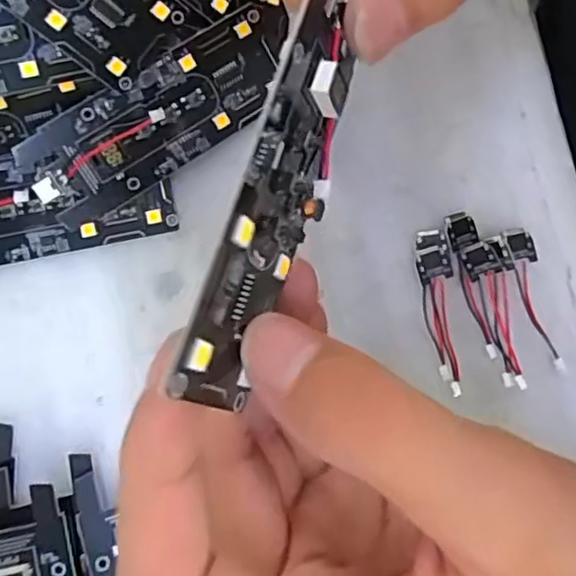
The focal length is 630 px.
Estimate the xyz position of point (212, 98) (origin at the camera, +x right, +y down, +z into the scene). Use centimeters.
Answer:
(-2.8, -7.0, 22.2)

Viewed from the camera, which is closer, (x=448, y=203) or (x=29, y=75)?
(x=29, y=75)

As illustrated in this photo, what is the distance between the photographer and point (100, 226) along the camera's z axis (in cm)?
23.0

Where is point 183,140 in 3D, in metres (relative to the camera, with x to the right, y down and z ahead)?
(-0.038, -0.054, 0.223)

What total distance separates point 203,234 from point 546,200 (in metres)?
0.131

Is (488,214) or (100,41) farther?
(488,214)

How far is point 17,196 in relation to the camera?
219 millimetres

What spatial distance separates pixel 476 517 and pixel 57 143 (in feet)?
0.555

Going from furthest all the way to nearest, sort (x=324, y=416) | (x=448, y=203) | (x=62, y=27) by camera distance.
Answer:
1. (x=448, y=203)
2. (x=62, y=27)
3. (x=324, y=416)

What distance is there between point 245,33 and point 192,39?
2.0cm

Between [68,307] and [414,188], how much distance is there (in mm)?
135

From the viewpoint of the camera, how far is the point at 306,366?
0.130 metres

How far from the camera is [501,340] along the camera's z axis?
234 mm

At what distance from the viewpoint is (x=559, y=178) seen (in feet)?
0.783

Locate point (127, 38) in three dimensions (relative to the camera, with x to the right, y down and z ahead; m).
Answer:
(-0.055, -0.085, 0.201)

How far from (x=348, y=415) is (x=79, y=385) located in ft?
0.464

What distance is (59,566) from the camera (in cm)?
22.0

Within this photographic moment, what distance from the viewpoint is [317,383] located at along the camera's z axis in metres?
0.128

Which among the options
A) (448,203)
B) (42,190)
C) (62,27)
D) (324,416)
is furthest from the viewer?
(448,203)

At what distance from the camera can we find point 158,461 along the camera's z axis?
0.120 m

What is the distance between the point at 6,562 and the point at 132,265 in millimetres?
99

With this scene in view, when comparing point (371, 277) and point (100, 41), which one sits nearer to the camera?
point (100, 41)

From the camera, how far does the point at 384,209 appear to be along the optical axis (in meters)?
0.233
